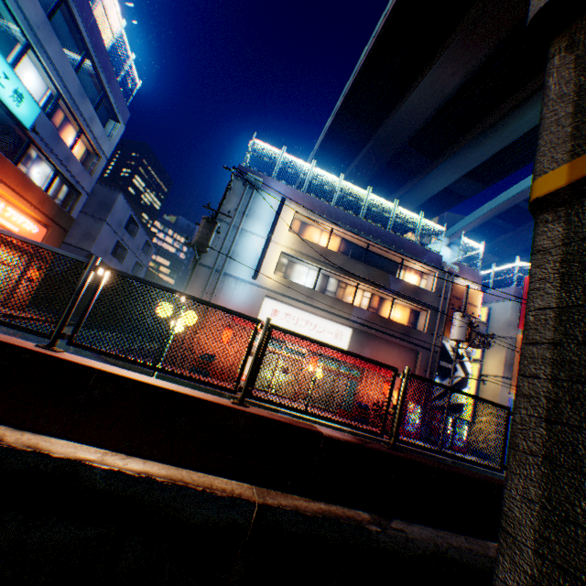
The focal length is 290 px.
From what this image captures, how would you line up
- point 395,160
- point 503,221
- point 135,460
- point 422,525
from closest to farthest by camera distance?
point 135,460
point 422,525
point 395,160
point 503,221

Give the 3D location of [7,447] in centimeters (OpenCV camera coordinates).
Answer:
(-269, 145, 276)

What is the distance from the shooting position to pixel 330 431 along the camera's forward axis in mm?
4328

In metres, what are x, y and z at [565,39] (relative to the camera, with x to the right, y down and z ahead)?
(4.09, -3.80, 4.40)

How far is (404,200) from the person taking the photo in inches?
1372

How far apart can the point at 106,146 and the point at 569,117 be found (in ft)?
81.6

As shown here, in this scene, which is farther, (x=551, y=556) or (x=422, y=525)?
(x=422, y=525)

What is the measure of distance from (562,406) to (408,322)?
1912 cm

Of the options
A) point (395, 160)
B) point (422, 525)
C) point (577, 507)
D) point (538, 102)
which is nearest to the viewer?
point (577, 507)

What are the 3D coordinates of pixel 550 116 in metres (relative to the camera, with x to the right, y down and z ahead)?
(3.65, -2.50, 4.15)

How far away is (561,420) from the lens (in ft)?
9.40

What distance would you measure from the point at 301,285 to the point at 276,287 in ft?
5.45

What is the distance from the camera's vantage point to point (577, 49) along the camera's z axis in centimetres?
413

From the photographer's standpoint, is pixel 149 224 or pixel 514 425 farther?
pixel 149 224

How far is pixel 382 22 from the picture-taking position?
69.6ft

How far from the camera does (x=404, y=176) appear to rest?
33438mm

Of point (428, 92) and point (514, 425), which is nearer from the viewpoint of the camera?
point (514, 425)

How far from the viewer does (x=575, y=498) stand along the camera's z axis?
2570mm

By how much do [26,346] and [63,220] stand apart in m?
20.2

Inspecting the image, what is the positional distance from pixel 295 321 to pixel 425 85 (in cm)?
2020

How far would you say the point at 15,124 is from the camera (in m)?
13.7

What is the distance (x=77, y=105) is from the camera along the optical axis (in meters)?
16.5

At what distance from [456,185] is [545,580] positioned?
3624cm
